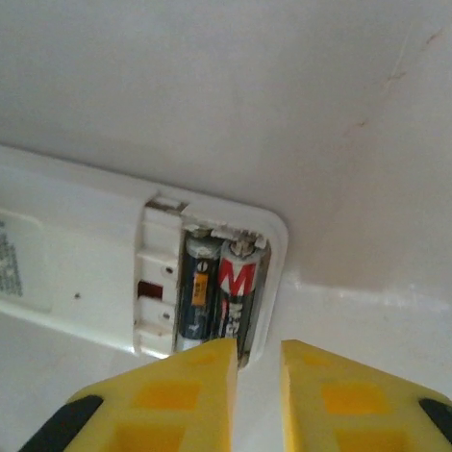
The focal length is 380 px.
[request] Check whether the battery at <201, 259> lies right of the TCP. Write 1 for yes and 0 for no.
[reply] 0
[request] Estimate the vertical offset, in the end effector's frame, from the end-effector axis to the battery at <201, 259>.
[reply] up by 0.8 inches
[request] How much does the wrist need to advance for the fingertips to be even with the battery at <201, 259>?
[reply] 0.5 inches
